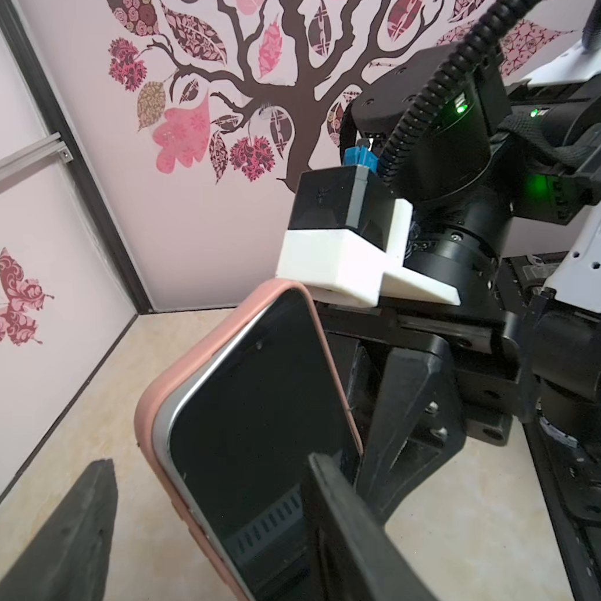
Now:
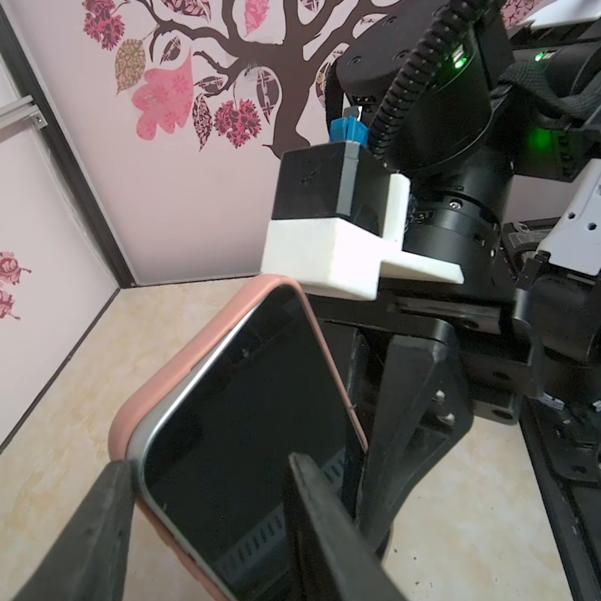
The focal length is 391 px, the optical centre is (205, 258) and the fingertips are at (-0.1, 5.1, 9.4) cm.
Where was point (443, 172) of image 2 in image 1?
[446, 207]
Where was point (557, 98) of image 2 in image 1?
[551, 147]
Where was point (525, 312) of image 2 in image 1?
[513, 332]
